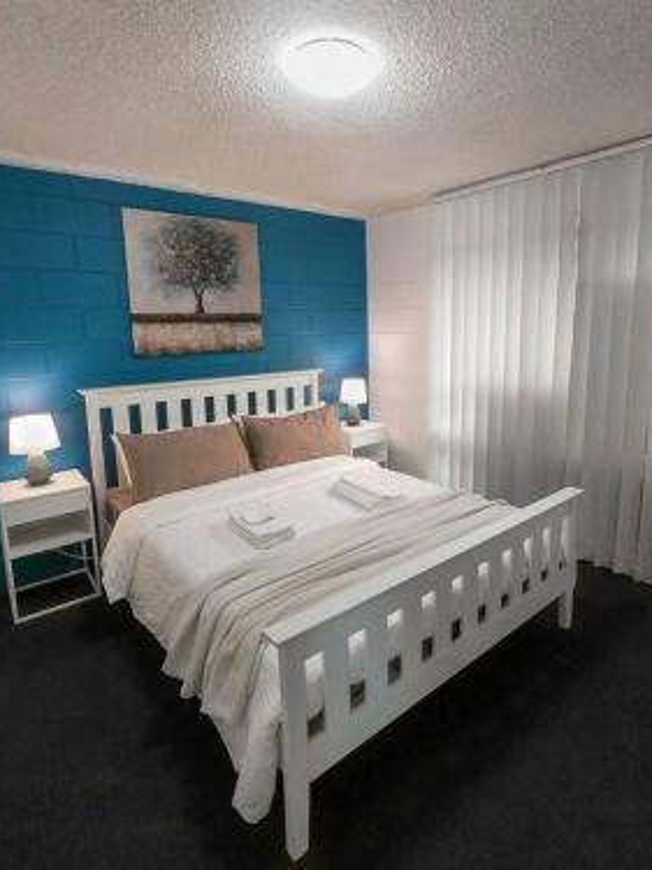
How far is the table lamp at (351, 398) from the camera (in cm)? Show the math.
Edges: (353, 376), (353, 426)
True size ≈ 38.7 cm
Apparent size = 426 - 376 = 50 px
Focal length ≈ 500 px
Distance = focal length · true size / apparent size = 500 · 38.7 / 50 = 387.0 cm
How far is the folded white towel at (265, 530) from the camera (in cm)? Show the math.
Edges: (234, 529), (294, 531)
True size ≈ 25.1 cm
Apparent size = √((294 - 234)² + (531 - 529)²) = 60 px
Distance = focal length · true size / apparent size = 500 · 25.1 / 60 = 209.2 cm
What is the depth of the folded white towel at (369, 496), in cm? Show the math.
Edges: (332, 484), (396, 502)
True size ≈ 32.8 cm
Apparent size = √((396 - 332)² + (502 - 484)²) = 66 px
Distance = focal length · true size / apparent size = 500 · 32.8 / 66 = 248.5 cm
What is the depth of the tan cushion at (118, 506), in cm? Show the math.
Edges: (112, 487), (112, 526)
True size ≈ 21.3 cm
Apparent size = 526 - 487 = 39 px
Distance = focal length · true size / apparent size = 500 · 21.3 / 39 = 273.1 cm
